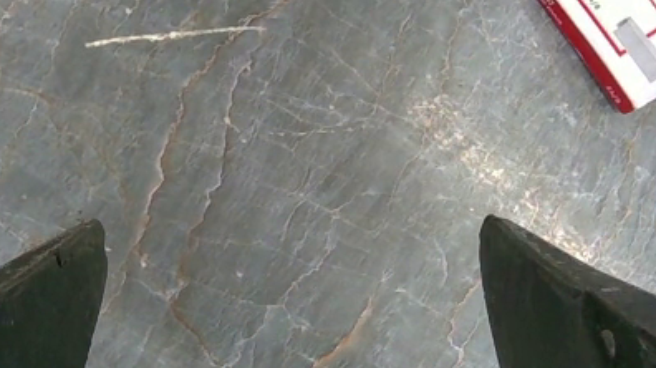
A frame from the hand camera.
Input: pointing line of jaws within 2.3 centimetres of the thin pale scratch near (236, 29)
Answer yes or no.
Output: No
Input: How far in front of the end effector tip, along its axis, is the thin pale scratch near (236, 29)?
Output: Roughly 0.123 metres
